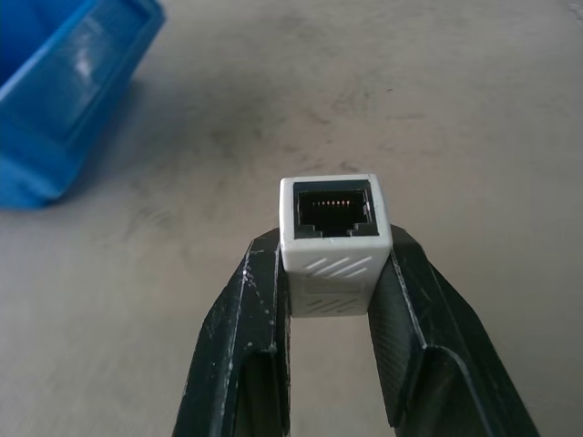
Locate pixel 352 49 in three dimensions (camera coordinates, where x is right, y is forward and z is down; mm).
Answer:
(35, 207, -98)

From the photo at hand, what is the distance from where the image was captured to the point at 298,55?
0.204 m

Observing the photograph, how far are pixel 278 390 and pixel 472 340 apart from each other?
0.034 meters

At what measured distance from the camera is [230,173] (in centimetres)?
14.8

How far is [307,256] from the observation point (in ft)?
0.238

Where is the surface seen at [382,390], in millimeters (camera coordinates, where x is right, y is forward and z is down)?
(18, 73, 35)

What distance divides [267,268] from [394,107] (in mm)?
132

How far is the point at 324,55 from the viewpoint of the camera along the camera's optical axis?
20.4cm

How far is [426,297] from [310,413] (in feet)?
0.110

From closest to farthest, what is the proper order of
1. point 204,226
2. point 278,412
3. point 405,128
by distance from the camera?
1. point 278,412
2. point 204,226
3. point 405,128

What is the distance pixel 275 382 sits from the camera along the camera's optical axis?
2.43 inches

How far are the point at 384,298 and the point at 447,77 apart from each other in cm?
15.8

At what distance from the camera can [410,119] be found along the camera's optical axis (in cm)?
16.8

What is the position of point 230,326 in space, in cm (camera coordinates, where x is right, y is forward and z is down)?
(-1.1, 6.3, 1.9)

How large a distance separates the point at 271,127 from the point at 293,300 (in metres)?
0.101

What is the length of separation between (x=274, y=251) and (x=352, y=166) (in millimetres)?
84

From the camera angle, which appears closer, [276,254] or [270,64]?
[276,254]

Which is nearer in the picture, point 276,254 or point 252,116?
point 276,254

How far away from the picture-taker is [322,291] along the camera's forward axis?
8.1 centimetres

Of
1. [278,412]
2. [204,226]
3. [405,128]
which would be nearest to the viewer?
[278,412]

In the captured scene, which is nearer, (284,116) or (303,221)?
(303,221)

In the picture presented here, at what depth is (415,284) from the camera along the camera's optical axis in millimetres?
67

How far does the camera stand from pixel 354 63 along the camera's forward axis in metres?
0.198
